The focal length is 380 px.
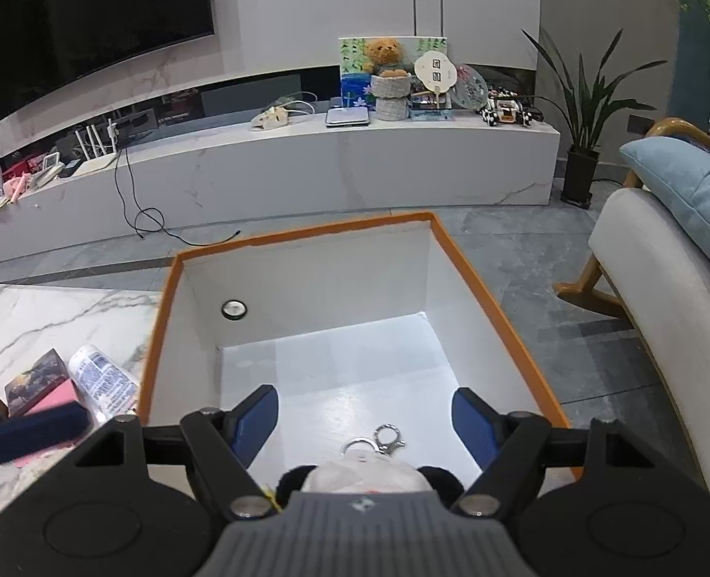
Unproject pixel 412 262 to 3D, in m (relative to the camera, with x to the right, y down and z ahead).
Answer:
(0.050, -0.023, 0.338)

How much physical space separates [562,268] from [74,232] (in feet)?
6.12

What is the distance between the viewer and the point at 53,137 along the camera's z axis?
1.32 metres

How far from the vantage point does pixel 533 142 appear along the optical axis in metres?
1.20

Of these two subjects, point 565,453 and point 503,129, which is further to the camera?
point 503,129

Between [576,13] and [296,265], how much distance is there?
5.204 ft

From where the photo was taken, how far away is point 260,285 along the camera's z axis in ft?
1.06

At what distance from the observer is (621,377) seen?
74.6 cm

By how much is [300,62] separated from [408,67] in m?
0.39

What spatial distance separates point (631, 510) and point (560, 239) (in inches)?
51.96

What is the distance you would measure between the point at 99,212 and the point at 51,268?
13.53 inches

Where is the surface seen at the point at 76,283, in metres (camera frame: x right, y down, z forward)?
(-1.043, -0.026, 1.191)

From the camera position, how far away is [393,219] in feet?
1.02

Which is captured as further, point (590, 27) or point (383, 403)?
point (590, 27)

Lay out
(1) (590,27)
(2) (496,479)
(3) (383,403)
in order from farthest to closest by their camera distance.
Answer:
(1) (590,27) > (3) (383,403) > (2) (496,479)

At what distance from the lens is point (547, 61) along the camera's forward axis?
1142mm

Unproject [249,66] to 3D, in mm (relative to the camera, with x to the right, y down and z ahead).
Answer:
(-399, -829, 1252)

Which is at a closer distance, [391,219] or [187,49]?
[391,219]

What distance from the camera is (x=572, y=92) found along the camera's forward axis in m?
1.13

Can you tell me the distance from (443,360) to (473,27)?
4.464 ft

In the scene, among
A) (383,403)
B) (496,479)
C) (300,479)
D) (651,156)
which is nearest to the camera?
(496,479)

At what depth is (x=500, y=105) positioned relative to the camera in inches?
47.25

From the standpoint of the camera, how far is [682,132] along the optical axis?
0.51 metres
